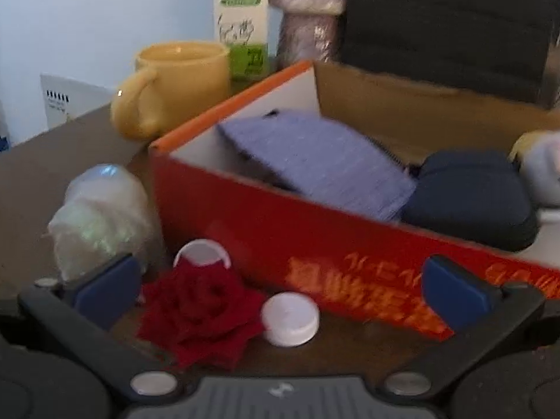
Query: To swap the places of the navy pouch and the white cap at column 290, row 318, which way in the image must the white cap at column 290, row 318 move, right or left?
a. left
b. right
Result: b
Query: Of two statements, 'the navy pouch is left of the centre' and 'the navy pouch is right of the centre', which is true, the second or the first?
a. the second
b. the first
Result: a
